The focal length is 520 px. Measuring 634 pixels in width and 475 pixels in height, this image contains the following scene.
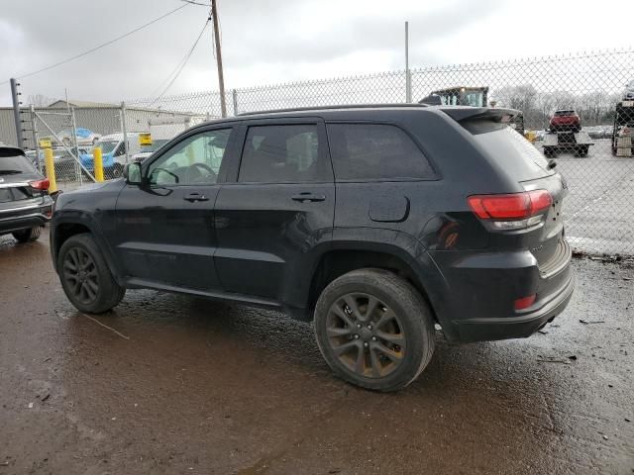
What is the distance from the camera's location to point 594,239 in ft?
23.0

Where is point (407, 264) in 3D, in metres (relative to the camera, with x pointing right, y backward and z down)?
(0.55, -3.16, 0.17)

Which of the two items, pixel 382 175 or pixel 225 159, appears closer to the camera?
pixel 382 175

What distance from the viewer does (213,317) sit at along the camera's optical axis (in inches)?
190

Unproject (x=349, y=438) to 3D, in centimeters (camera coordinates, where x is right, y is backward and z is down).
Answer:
(18, -287, 111)

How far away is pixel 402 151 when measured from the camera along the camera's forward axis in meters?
3.22

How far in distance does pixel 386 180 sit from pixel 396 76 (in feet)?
16.8

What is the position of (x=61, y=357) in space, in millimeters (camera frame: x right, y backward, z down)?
(-1985, -4055, 937)

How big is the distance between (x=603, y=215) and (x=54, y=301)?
838 centimetres

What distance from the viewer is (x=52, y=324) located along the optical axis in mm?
4816

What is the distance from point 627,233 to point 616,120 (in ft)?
35.9

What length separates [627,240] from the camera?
688cm

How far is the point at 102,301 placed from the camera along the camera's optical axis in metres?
4.83

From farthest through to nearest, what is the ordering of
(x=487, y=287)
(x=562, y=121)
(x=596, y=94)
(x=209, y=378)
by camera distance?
1. (x=562, y=121)
2. (x=596, y=94)
3. (x=209, y=378)
4. (x=487, y=287)

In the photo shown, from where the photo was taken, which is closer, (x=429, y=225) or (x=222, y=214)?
(x=429, y=225)

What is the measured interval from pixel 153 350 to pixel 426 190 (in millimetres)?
2499

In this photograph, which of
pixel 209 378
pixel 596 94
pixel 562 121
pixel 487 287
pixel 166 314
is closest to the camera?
pixel 487 287

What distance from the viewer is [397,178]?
3.17 m

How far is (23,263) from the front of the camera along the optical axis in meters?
7.33

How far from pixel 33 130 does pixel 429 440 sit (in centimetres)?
1244

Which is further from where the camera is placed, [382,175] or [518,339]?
[518,339]

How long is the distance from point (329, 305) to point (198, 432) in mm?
1109

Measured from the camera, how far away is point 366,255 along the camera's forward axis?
11.2ft
